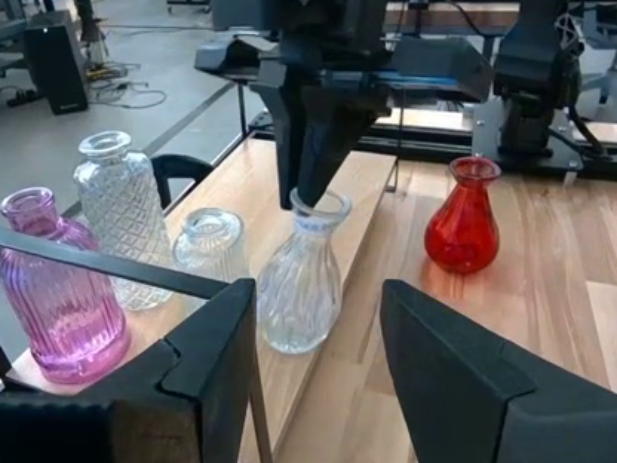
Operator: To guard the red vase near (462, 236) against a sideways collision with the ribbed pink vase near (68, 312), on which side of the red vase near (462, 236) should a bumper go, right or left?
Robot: left
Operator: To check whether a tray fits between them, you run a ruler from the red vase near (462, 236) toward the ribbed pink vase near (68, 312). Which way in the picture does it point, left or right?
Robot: left
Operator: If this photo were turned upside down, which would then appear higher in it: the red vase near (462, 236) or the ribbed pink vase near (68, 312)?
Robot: the ribbed pink vase
